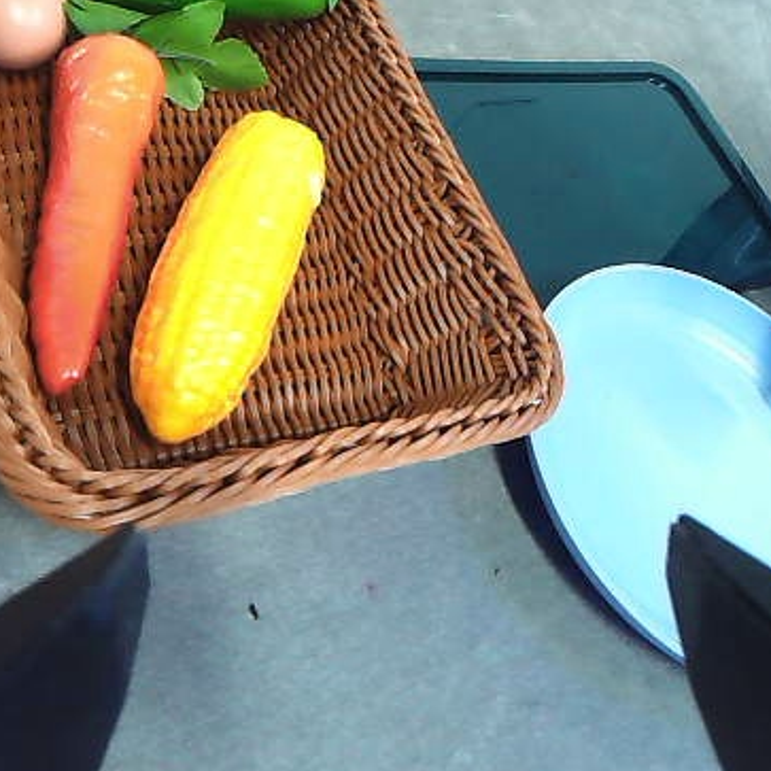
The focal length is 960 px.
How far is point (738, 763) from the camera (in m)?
0.102
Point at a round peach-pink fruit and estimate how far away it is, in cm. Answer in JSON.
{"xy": [3, 3], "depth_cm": 35.4}
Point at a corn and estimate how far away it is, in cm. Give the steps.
Position in the image: (226, 275)
Edges: (160, 255), (283, 302)
Apparent size = sqrt((283 - 160)**2 + (302 - 255)**2) = 132 px
True size ~ 4.4 cm
Distance from the camera = focal length * true size / apparent size = 960 * 4.4 / 132 = 32.0 cm
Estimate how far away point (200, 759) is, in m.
0.289
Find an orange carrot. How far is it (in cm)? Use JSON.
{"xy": [96, 198], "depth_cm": 33.1}
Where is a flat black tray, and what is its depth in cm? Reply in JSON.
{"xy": [587, 166], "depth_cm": 53.3}
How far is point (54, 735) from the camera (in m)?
0.097
